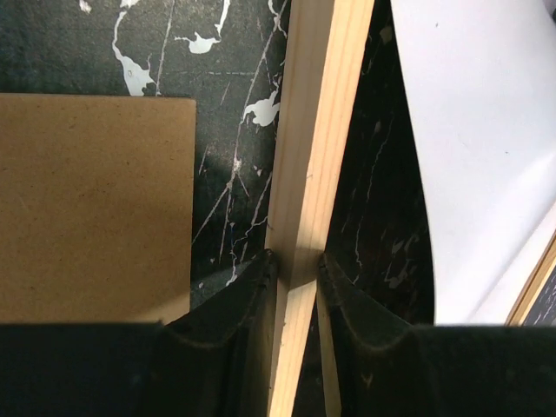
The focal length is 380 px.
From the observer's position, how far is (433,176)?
18.8 cm

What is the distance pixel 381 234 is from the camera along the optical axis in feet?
0.645

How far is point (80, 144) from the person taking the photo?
100 mm

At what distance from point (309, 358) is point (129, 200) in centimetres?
13.2

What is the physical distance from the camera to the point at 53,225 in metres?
0.106

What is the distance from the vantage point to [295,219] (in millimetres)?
132

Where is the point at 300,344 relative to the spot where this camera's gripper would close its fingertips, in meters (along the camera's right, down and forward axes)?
(0.003, 0.041, 0.016)

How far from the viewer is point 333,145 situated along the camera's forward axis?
12.2 centimetres

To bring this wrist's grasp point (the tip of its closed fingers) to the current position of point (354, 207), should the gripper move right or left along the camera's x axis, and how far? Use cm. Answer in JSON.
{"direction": "right", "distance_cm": 2.9}

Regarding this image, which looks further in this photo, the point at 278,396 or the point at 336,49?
the point at 278,396

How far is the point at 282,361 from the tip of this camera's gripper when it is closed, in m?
0.051

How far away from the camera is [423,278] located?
0.814 feet

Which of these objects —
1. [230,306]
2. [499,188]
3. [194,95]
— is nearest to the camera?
[230,306]

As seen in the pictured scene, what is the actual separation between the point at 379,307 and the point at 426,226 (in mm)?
144

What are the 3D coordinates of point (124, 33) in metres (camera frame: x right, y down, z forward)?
(-0.038, -0.043, 0.095)

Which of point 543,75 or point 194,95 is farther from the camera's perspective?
point 543,75

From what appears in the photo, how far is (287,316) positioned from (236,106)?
3.30 inches

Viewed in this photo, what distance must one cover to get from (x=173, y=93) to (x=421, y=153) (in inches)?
4.68

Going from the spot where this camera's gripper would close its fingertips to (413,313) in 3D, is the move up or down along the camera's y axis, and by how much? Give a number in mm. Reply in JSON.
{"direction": "down", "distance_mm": 56}

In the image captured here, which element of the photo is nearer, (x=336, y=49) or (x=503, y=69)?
(x=336, y=49)

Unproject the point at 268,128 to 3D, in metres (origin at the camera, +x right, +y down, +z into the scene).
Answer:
(-0.003, -0.027, 0.130)

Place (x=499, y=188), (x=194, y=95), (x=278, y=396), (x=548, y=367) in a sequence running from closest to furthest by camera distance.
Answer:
(x=548, y=367), (x=194, y=95), (x=278, y=396), (x=499, y=188)

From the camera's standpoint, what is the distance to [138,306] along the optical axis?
0.437 ft

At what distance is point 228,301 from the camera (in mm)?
92

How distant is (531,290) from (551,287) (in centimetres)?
17.6

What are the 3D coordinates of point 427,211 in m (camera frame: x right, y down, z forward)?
(0.082, 0.002, 0.201)
